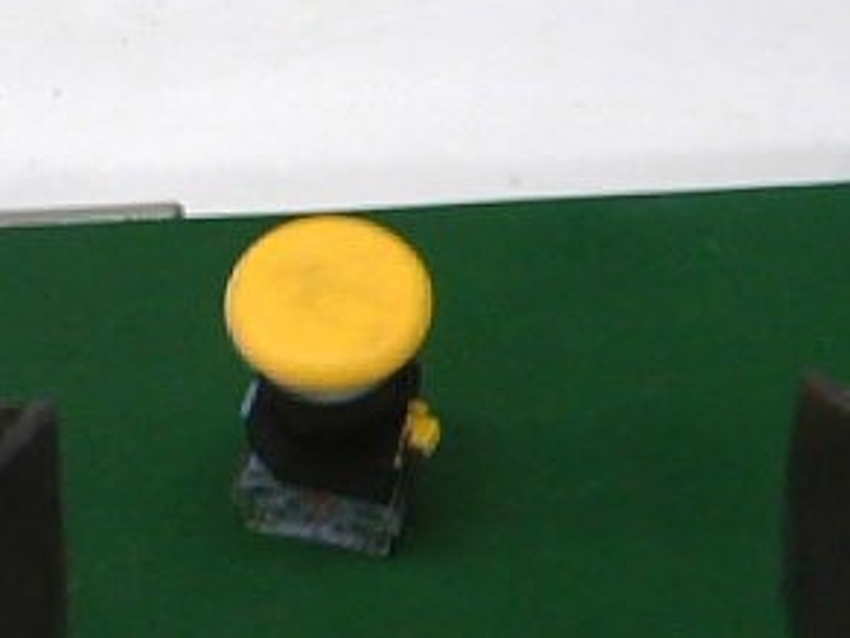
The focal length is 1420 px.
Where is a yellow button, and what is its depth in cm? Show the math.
Pixel: (330, 304)
Endpoints: (225, 304), (432, 304)
Apparent size = 432 - 225 = 207 px
Physical size ~ 3.8 cm
Depth = focal length * physical size / apparent size = 1420 * 3.8 / 207 = 26.1 cm
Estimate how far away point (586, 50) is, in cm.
50.8
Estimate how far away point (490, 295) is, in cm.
35.2
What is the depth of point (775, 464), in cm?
32.3
